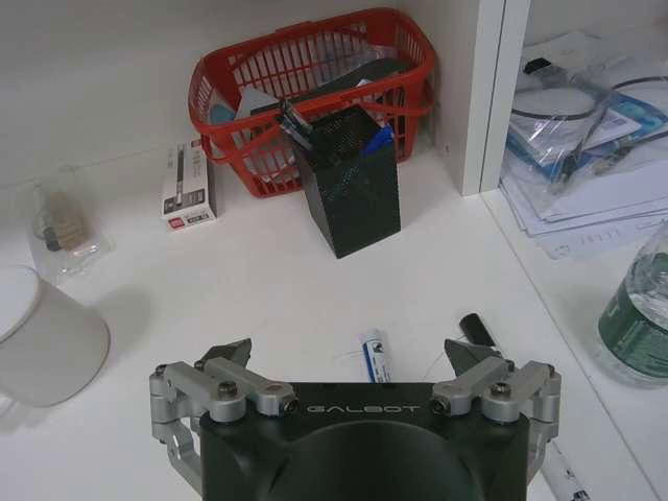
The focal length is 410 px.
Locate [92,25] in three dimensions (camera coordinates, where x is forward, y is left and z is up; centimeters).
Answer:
(46.1, 27.0, 26.0)

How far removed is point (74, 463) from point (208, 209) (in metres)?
0.27

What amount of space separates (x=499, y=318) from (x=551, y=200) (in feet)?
0.43

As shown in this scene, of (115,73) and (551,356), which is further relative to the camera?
(115,73)

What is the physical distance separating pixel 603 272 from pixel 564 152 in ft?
0.40

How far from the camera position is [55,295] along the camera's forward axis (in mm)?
338

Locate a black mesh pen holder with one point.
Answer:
[356, 181]

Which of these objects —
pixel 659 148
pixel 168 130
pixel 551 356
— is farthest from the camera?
pixel 168 130

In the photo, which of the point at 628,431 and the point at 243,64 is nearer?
the point at 628,431

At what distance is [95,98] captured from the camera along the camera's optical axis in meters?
0.52

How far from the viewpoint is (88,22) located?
1.500 feet

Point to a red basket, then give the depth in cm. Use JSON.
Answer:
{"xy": [313, 84], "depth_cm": 52.9}

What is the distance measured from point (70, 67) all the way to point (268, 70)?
239 mm

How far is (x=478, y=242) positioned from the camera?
0.39m

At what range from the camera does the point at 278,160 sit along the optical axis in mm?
430

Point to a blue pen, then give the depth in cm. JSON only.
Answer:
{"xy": [375, 356], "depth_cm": 31.8}

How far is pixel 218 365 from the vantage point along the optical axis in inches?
5.70

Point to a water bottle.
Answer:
(639, 313)

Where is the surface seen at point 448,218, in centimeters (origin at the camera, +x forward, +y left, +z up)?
(41.1, -12.0, 3.5)

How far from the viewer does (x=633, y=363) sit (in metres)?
0.26

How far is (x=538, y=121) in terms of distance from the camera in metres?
0.39
